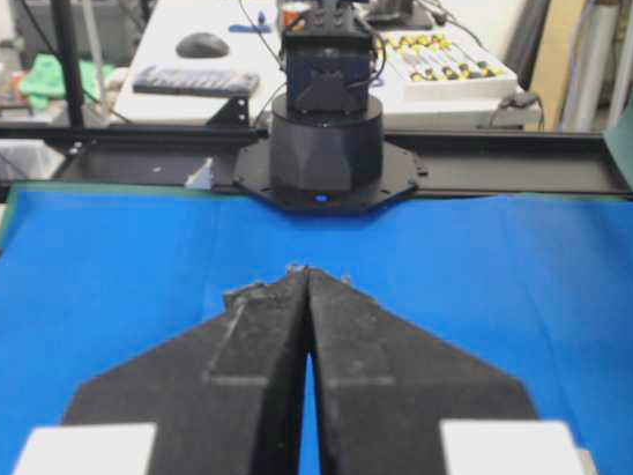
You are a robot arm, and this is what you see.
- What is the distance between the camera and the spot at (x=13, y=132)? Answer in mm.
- The spot at (x=13, y=132) sits about 943 mm away.
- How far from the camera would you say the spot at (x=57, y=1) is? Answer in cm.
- Close to 90.5 cm.
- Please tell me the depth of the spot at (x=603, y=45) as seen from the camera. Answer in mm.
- Close to 2520 mm.
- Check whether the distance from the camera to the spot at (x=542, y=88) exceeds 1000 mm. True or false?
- true
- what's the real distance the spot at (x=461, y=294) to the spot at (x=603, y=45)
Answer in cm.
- They're about 214.0 cm apart.
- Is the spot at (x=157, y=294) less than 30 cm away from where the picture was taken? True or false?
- false
